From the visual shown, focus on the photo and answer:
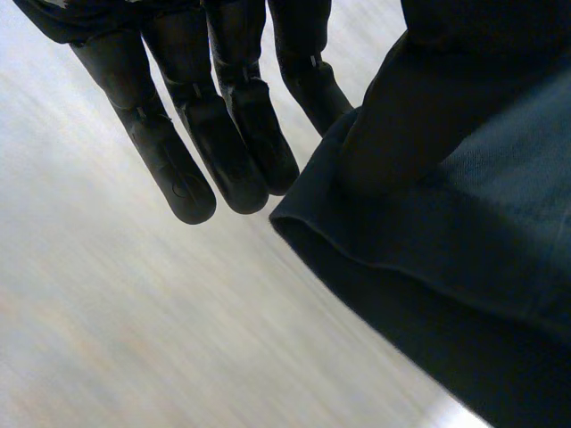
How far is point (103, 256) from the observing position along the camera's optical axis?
1.716ft

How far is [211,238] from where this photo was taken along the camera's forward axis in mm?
558

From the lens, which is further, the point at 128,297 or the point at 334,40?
the point at 334,40

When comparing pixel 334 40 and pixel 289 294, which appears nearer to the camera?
pixel 289 294

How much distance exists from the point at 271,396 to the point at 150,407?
0.169 metres

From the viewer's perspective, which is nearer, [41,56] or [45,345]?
[45,345]

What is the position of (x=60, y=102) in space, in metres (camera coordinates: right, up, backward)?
(-0.376, 0.190, -0.577)

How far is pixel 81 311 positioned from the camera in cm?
49.7

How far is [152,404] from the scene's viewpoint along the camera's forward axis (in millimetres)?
480

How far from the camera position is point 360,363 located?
54.4 centimetres

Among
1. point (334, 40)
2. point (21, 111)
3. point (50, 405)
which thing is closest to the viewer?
point (50, 405)

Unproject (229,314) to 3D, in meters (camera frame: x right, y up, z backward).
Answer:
(-0.086, -0.148, -0.531)

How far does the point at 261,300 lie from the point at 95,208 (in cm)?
29.6

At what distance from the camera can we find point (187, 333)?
1.682 ft

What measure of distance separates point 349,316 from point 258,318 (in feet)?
0.481

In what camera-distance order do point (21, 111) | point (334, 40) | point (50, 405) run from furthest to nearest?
point (334, 40) > point (21, 111) > point (50, 405)

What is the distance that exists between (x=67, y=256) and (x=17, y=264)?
0.066m

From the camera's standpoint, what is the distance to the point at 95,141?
57.0cm

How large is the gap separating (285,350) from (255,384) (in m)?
0.064

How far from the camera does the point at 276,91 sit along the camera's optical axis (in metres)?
0.655

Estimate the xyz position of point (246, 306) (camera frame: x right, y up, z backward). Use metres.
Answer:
(-0.061, -0.137, -0.538)

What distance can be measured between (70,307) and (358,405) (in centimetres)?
44.7

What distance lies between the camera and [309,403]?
20.27 inches
